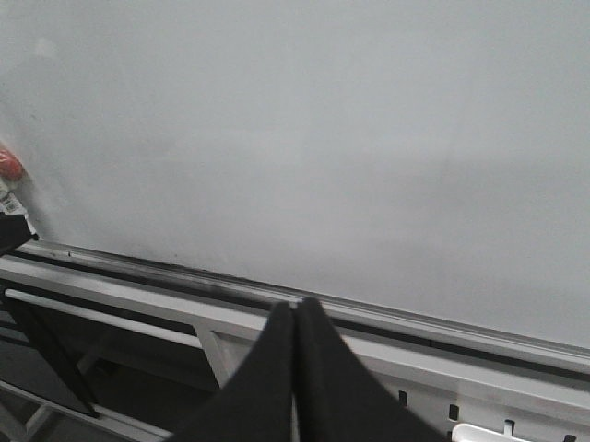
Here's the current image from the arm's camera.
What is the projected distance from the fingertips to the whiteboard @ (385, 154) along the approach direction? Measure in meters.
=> around 0.131 m
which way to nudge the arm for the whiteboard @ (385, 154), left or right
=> right
